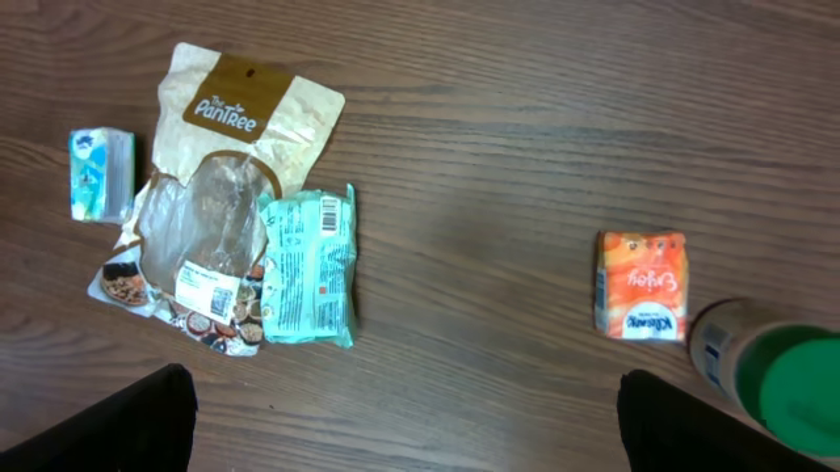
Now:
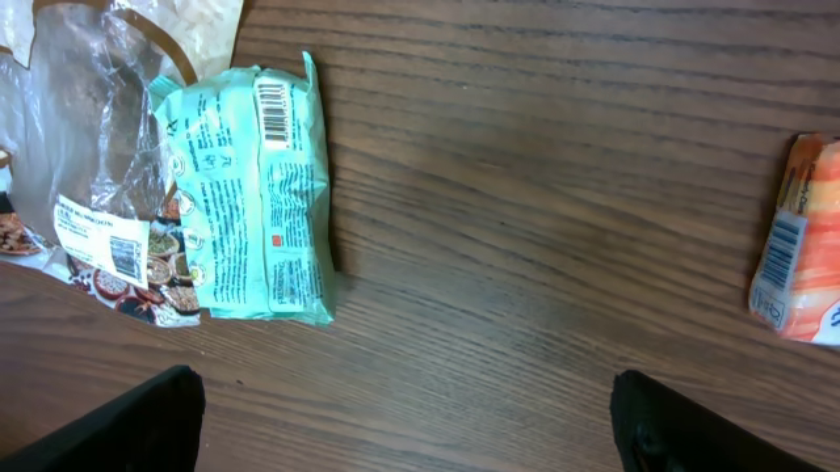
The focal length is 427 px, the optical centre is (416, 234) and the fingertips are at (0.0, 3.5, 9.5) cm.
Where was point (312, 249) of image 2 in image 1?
[345, 294]
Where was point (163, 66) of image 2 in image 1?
[265, 188]
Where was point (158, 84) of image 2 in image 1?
[262, 198]
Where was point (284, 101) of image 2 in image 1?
[336, 209]
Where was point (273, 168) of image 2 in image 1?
[325, 246]
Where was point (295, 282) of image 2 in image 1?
[333, 315]
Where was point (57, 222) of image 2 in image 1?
[179, 278]
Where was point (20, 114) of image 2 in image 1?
[165, 213]
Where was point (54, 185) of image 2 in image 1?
[182, 255]
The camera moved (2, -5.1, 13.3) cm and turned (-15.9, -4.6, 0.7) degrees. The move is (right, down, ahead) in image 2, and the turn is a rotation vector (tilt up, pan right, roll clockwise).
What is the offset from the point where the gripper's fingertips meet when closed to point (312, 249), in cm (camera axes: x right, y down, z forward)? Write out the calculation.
Match in image 1: (345, 294)
Lens distortion: small
With the camera's turn undone = (345, 294) rotated by (15.9, 4.6, -0.7) degrees = (380, 175)
Disparity in y = 175 - 249 = -74 px
Pixels from centre = 175 - 234 = -59 px
Depth = (focal length * move down - pixels from centre * move ahead) / disparity = (427 * (-5.1) - (-59) * 13.3) / (-74) = (-2177.7 - (-784.7)) / (-74) = -1393 / (-74) = 18.8 cm
Right of the camera = (x - centre x) * depth / focal length = (312 - 416) * 18.8 / 427 = -4.6 cm
Down from the camera = (y - centre y) * depth / focal length = (249 - 234) * 18.8 / 427 = 0.7 cm
Offset = (right, down, depth) - fingertips = (-4.6, 0.7, 18.8) - (0.0, 3.5, 9.5) = (-4.6, -2.8, 9.3) cm
Would closing now pinch that exact spot? no
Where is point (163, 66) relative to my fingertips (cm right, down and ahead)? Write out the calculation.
Match in image 1: (265, 188)
Lens distortion: small
With the camera's turn undone = (265, 188) rotated by (15.9, 4.6, -0.7) degrees = (292, 66)
Disparity in x = 292 - 163 = 129 px
Pixels from centre = 292 - 416 = -124 px
Depth = (focal length * move right - pixels from centre * move ahead) / disparity = (427 * 2 - (-124) * 13.3) / 129 = (854 - (-1649.2)) / 129 = 2503.2 / 129 = 19.4 cm
Right of the camera = (x - centre x) * depth / focal length = (163 - 416) * 19.4 / 427 = -11.5 cm
Down from the camera = (y - centre y) * depth / focal length = (66 - 234) * 19.4 / 427 = -7.6 cm
Offset = (right, down, depth) - fingertips = (-11.5, -7.6, 19.4) - (0.0, 3.5, 9.5) = (-11.5, -11.1, 9.9) cm
Would closing now pinch that exact spot? no
